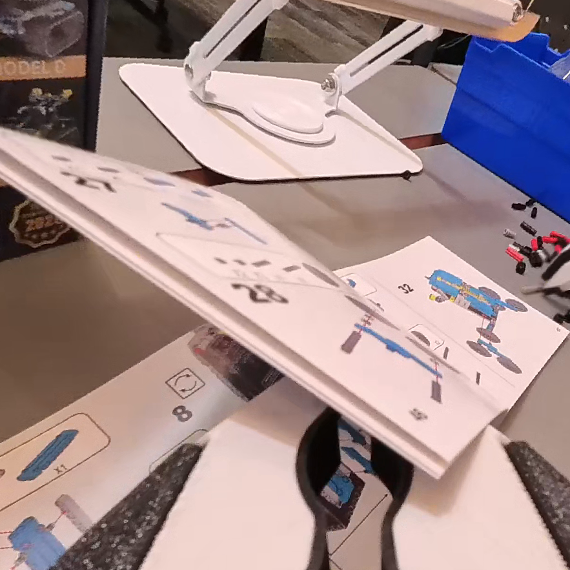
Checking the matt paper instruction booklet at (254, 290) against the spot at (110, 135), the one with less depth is the matt paper instruction booklet at (254, 290).
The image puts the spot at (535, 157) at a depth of 51.6 cm.
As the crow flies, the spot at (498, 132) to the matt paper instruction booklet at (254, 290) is 50.8 cm.
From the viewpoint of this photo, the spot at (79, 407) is 20.3 cm away.
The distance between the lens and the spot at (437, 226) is 42.2 cm.
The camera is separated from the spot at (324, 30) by 339.5 cm.
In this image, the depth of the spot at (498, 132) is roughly 53.8 cm.
